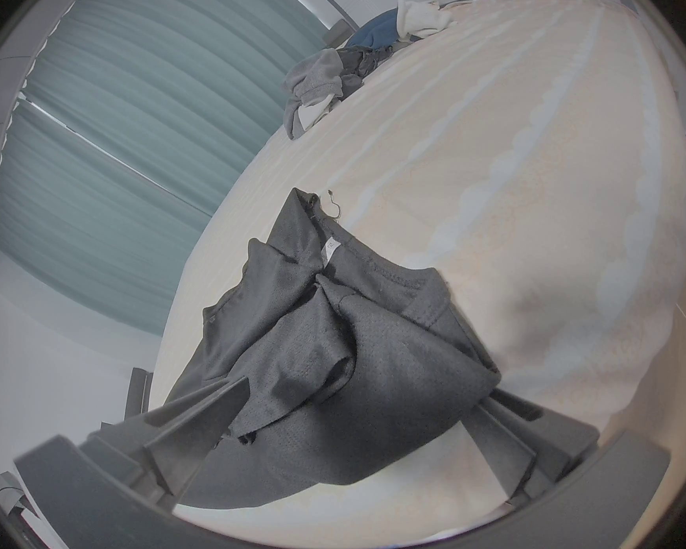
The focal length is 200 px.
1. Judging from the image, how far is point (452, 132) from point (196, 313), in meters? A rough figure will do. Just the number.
0.54
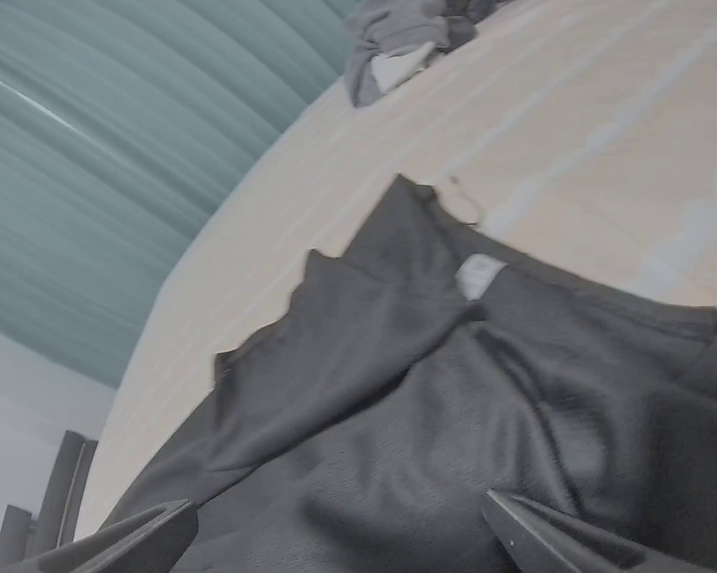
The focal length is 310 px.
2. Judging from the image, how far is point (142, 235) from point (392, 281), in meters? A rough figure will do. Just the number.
1.84
